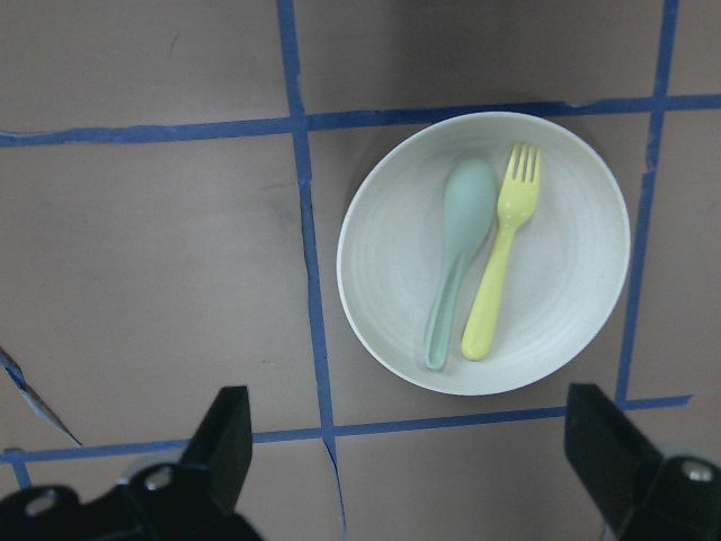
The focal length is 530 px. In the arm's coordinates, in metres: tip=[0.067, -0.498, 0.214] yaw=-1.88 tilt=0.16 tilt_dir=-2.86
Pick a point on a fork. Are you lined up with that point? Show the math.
Fork: at (522, 180)
Going straight down, the gripper lands at: (364, 222)
Error right in the image ≈ 0.102 m
Error up in the image ≈ 0.027 m
Image right, in the arm's axes = (cos(yaw), sin(yaw)) = (cos(-1.88), sin(-1.88)) = (-0.304, -0.953)
Image up, in the arm's axes = (-sin(yaw), cos(yaw)) = (0.953, -0.304)
Move = error right × image right + error up × image up = 0.102 × (-0.304, -0.953) + 0.027 × (0.953, -0.304) = (-0.005, -0.105) m
Target = tip + move = (0.067, -0.498) + (-0.005, -0.105) = (0.062, -0.603) m
Distance to move = √((-0.005)² + (-0.105)²) = 0.105 m
Lined up (within 0.02 m)? 0.105 ≥ 0.02, so no
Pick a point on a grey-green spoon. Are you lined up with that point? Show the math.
Grey-green spoon: at (471, 188)
Going straight down, the gripper lands at: (364, 222)
Error right in the image ≈ 0.070 m
Error up in the image ≈ 0.023 m
Image right, in the arm's axes = (cos(yaw), sin(yaw)) = (cos(-1.88), sin(-1.88)) = (-0.304, -0.953)
Image up, in the arm's axes = (-sin(yaw), cos(yaw)) = (0.953, -0.304)
Move = error right × image right + error up × image up = 0.070 × (-0.304, -0.953) + 0.023 × (0.953, -0.304) = (0.001, -0.074) m
Target = tip + move = (0.067, -0.498) + (0.001, -0.074) = (0.068, -0.572) m
Distance to move = √(0.001² + (-0.074)²) = 0.074 m
Lined up (within 0.02 m)? 0.074 ≥ 0.02, so no
